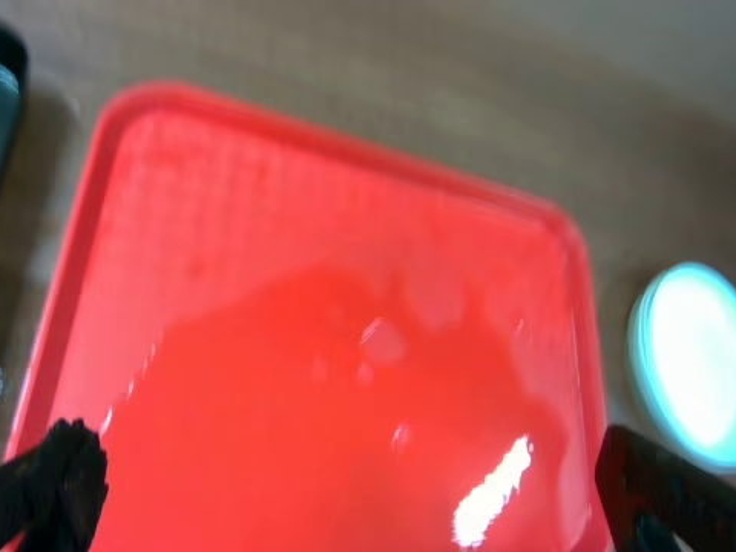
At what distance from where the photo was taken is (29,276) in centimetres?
26.7

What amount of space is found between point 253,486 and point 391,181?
0.24m

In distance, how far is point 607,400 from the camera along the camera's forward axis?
0.44 m

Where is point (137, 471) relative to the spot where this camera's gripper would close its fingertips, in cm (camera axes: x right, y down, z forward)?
(-12.0, 7.2, 16.8)

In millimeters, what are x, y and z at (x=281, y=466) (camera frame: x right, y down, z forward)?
(-52, 115, 298)

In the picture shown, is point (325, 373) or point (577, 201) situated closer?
point (325, 373)

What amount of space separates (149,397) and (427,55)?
372 millimetres

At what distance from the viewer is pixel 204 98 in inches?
12.99

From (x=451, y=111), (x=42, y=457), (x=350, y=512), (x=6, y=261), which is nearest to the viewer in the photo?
(x=42, y=457)

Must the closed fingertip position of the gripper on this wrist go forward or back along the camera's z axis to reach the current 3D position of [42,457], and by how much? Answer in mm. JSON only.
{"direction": "back", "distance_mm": 19}

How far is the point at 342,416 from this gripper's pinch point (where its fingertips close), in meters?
0.24

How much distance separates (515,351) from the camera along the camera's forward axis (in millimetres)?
404

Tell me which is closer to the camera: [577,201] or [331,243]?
[331,243]

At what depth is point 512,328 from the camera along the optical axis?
40.9cm

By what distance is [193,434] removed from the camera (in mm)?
281

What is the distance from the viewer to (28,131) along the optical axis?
28.8 centimetres

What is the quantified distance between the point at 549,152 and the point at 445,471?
0.32 m

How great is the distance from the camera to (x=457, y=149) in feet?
1.45

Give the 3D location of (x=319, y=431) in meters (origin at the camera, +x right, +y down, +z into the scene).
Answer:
(-0.031, 0.099, 0.315)

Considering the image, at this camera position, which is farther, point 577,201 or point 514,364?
point 577,201

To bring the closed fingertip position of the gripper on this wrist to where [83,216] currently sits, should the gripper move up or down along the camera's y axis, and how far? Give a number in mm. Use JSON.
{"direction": "up", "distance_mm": 68}

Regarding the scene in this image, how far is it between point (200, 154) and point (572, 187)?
35.7cm

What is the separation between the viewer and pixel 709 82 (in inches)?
24.33

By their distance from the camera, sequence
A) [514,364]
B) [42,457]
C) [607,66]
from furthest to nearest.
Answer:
[607,66]
[514,364]
[42,457]

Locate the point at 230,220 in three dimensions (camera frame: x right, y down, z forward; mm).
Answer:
(-91, -37, 327)

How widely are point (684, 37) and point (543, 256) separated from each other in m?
0.33

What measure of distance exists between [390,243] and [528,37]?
0.32m
